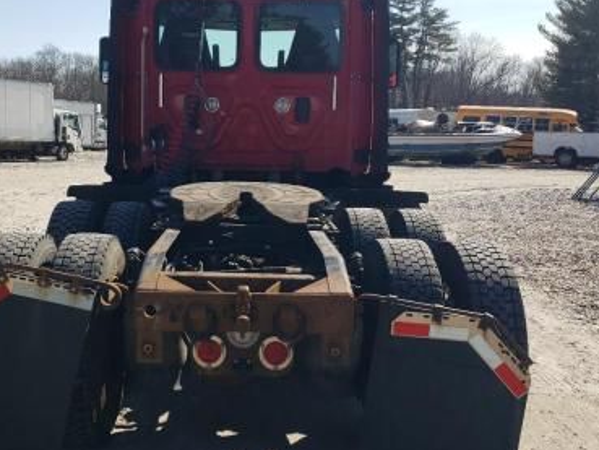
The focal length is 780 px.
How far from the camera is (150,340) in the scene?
3.51 m

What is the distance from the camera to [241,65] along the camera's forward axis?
6614 millimetres

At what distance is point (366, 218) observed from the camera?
4942mm

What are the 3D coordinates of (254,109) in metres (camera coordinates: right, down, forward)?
(-0.40, -1.00, 6.71)

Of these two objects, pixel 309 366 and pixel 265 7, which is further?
pixel 265 7

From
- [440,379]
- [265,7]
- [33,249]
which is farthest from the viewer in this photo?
[265,7]

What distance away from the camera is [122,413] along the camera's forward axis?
480 cm

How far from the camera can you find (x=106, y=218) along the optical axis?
5139mm

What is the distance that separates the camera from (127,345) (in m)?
3.70

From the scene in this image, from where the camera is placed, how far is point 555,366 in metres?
6.51

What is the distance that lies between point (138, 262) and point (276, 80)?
278 centimetres

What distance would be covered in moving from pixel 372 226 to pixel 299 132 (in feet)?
6.97

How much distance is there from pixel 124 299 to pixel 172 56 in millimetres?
3372

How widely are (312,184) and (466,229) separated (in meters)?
8.27

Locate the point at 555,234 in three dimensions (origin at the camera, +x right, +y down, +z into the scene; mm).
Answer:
(4510, 156, 14112)

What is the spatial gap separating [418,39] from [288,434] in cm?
7293

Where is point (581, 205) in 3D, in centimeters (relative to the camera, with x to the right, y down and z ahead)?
(684, -50, 1942)

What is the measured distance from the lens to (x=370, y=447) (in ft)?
11.6

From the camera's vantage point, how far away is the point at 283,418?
4.87 m

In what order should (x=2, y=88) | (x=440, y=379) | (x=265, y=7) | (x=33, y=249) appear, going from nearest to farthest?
(x=440, y=379) → (x=33, y=249) → (x=265, y=7) → (x=2, y=88)

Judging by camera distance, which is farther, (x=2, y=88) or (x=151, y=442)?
(x=2, y=88)

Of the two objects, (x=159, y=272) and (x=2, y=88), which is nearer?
(x=159, y=272)

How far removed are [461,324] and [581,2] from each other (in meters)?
55.0
